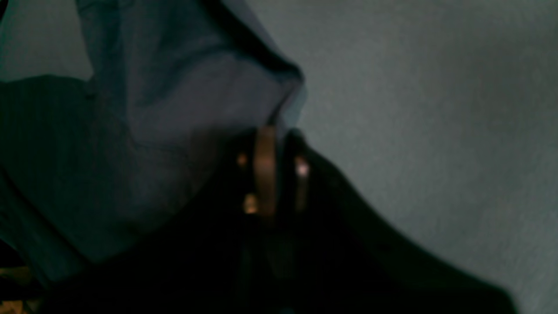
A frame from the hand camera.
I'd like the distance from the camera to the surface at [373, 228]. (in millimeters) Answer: 62 millimeters
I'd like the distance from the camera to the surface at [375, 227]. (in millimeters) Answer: 62 millimeters
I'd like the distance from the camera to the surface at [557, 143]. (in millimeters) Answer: 75 millimeters
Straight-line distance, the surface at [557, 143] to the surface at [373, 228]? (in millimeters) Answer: 70 millimeters
